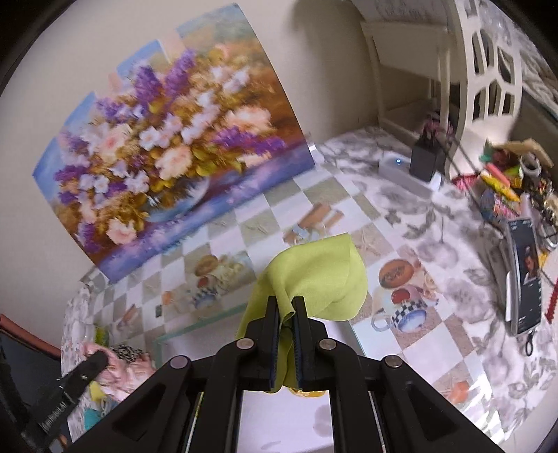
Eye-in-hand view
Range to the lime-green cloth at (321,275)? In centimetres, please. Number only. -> 13.2
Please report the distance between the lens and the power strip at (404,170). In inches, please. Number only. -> 12.3
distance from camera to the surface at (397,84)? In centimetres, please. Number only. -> 41.4
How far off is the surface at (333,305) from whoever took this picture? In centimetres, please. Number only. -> 13.6
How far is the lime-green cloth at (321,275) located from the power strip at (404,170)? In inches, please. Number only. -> 11.8
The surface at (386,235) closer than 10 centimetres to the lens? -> no
